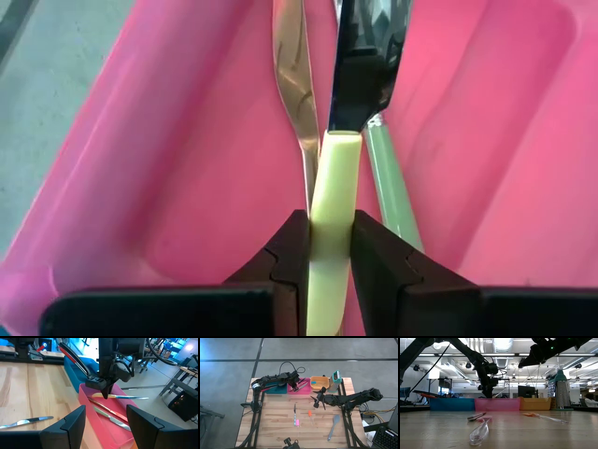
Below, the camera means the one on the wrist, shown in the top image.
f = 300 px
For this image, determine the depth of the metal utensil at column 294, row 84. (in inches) 6.5in.
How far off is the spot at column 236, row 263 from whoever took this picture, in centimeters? 17.0cm.
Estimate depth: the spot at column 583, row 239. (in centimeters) 16.2cm.
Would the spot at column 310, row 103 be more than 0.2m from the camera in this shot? No.
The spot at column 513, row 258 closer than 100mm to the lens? No.
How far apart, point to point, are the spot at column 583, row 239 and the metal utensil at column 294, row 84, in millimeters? 177mm.
